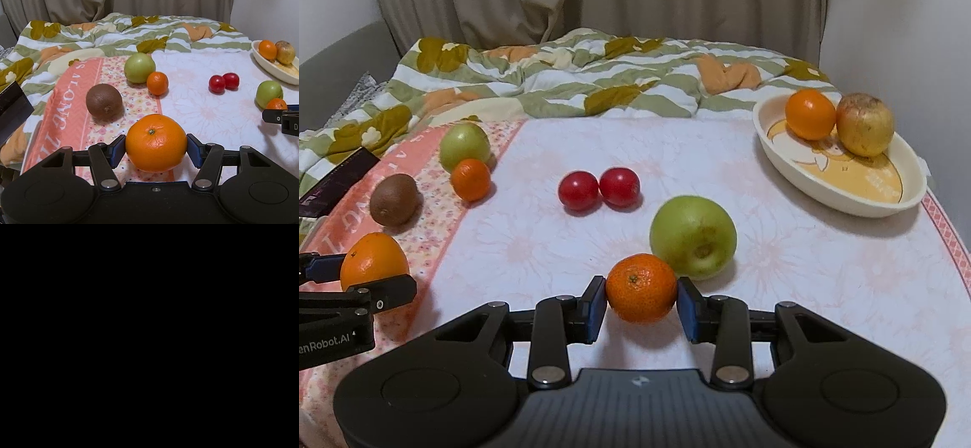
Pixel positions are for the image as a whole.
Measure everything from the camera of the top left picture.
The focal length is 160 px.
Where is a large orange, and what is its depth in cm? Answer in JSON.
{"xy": [156, 143], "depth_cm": 12.2}
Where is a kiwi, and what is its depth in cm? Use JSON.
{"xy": [104, 101], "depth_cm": 20.2}
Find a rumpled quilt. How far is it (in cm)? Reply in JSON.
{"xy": [93, 38], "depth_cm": 82.3}
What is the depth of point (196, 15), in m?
1.360
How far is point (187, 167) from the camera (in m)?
0.173
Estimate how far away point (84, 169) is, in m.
0.166
